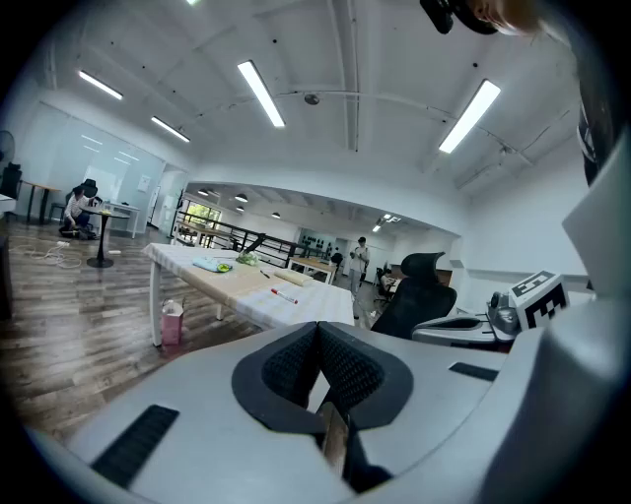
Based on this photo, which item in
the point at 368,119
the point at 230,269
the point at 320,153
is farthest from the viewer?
the point at 320,153

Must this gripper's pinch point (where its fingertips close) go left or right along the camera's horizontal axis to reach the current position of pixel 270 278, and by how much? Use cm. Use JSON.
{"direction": "left", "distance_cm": 28.9}

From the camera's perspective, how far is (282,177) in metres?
3.449

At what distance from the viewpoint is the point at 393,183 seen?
2.912 meters

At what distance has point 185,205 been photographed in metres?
4.517

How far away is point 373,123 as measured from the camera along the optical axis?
2.238 m

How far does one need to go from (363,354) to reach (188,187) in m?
7.033

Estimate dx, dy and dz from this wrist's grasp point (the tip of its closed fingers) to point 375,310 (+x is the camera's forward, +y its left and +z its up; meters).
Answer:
(3.434, -1.544, -1.508)

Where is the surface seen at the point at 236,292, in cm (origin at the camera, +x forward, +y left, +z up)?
(53.8, 31.3, -16.9)

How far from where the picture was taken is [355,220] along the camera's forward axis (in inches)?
200.35

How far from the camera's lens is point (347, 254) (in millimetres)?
5213

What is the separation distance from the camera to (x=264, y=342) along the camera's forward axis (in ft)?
0.237

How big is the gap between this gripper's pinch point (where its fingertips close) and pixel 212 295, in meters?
0.577

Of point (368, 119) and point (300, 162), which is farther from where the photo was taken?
point (300, 162)

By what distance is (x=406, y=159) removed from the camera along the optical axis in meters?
2.833

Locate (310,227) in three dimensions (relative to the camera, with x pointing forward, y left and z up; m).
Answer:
(5.290, 0.181, 0.814)

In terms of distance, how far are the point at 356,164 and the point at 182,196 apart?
576.1cm

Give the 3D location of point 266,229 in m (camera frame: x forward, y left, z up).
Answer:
(5.365, 1.803, 0.770)

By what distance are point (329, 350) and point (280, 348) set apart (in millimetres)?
37

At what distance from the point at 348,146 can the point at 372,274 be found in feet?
13.462

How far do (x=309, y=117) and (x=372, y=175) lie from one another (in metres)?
1.897

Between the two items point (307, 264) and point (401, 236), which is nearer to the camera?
point (307, 264)

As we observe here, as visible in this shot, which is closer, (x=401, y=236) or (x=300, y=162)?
(x=300, y=162)

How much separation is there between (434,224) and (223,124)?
597.3cm

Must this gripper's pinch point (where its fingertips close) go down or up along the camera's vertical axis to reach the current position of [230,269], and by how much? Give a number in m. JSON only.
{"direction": "down", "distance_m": 0.059}

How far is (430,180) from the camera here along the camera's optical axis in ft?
8.963

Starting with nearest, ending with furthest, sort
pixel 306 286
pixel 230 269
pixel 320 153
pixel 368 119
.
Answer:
pixel 230 269 → pixel 306 286 → pixel 368 119 → pixel 320 153
